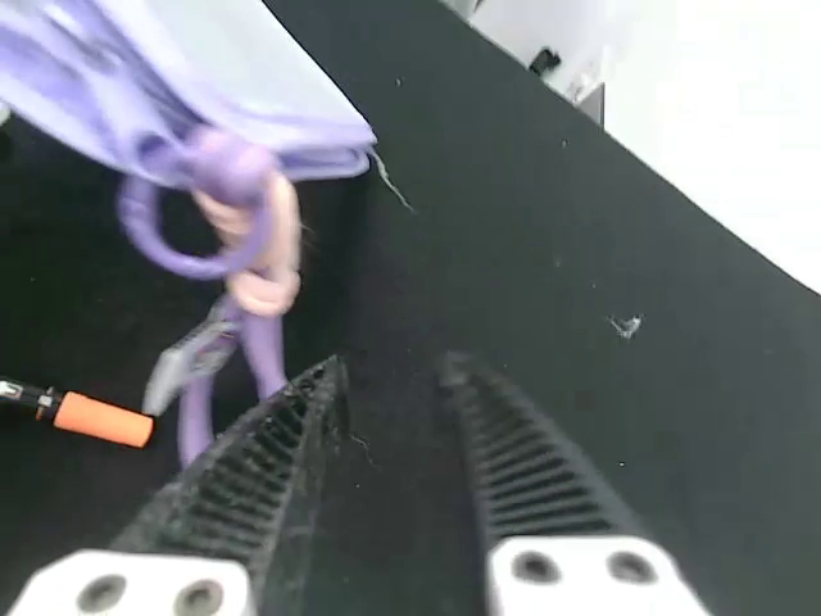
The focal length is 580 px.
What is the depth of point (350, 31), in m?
0.348
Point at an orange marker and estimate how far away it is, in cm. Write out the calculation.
Location: (69, 411)
Opposite edges: (70, 431), (78, 395)
Size in pixels = sqrt((78 - 70)^2 + (431 - 395)^2) = 37 px
Actual size ≈ 1.1 cm
Depth = focal length * actual size / size in pixels = 580 * 1.1 / 37 = 17.2 cm
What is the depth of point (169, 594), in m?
0.072
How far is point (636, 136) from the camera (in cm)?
113.3
